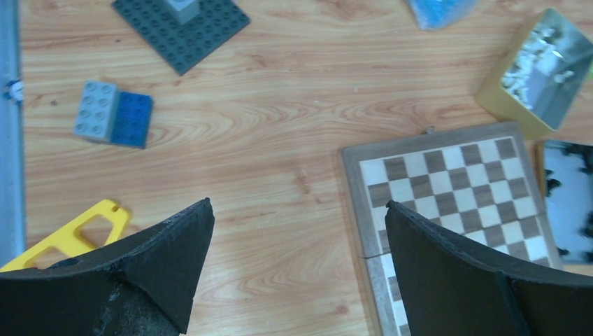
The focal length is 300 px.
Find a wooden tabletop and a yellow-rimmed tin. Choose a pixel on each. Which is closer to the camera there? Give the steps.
Wooden tabletop: pixel (280, 140), depth ≈ 40.8 cm
Yellow-rimmed tin: pixel (503, 105), depth ≈ 45.3 cm
Compare the depths: 40.8 < 45.3
Answer: wooden tabletop
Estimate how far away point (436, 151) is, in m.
0.422
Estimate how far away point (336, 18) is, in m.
0.459
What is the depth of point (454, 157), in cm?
42.6
